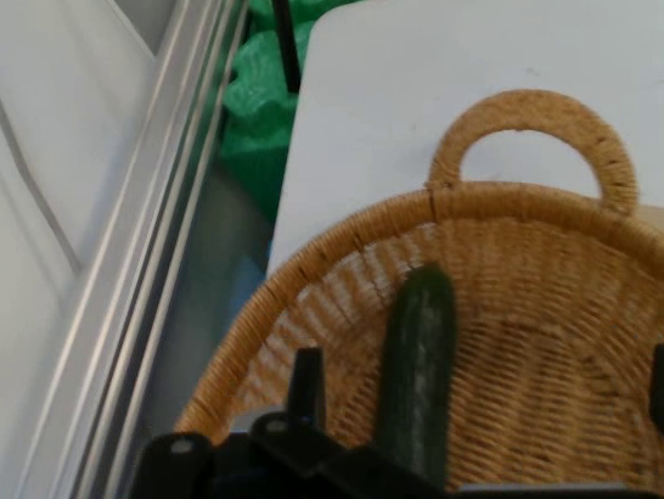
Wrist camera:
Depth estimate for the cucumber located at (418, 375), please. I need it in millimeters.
Approximately 374 mm.

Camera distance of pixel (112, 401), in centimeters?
Approximately 54.4 cm.

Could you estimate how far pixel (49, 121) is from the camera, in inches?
Approximately 24.7 in.

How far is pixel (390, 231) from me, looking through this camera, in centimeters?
Approximately 41.4 cm.

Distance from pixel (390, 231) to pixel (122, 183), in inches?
Approximately 13.3 in.

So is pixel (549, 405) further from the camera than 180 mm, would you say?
Yes.

